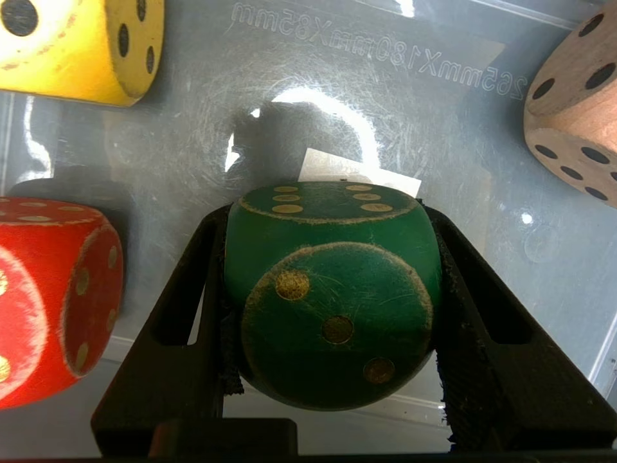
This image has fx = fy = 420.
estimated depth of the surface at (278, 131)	137 millimeters
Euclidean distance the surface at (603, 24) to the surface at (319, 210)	98 millimeters
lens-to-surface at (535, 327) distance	76 millimeters
